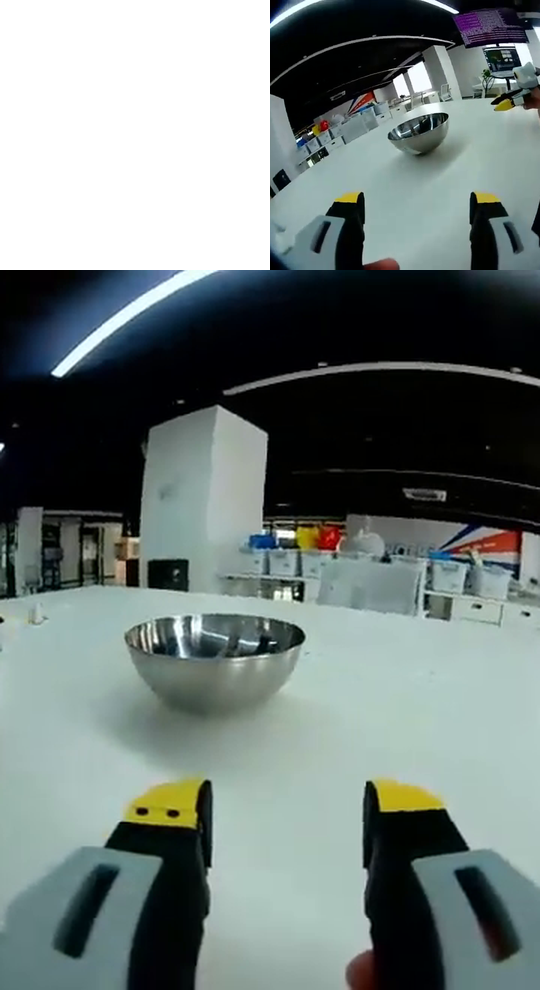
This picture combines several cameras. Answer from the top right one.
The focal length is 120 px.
Point (383, 220) and the white table located at (402, 191) sit about 8 centimetres from each other.
Point (424, 218) and point (422, 72) sit about 556 centimetres from each other.
Point (392, 194) and point (447, 176) sit about 13 centimetres from each other.
